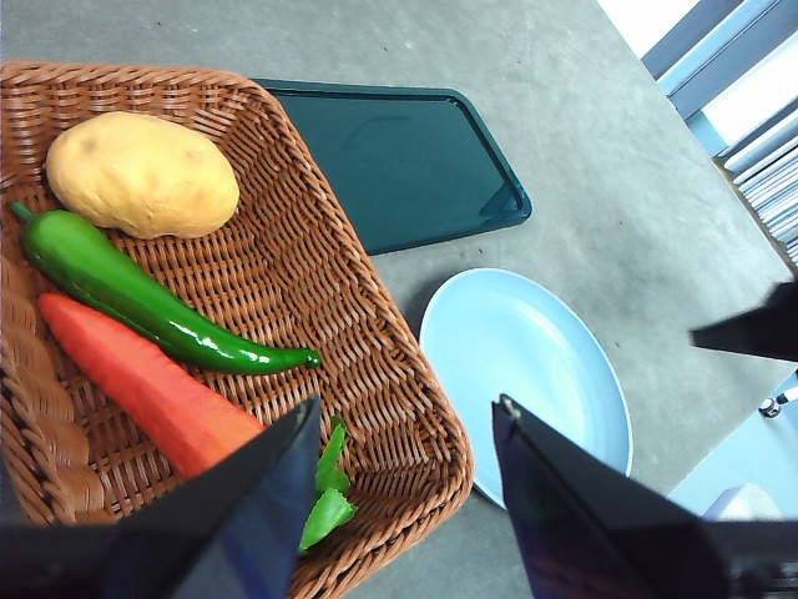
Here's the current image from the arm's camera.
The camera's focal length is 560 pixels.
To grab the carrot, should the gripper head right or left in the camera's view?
left
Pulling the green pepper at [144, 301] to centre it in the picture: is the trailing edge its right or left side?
left
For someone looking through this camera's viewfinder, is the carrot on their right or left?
left
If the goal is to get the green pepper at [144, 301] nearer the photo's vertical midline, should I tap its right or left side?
left
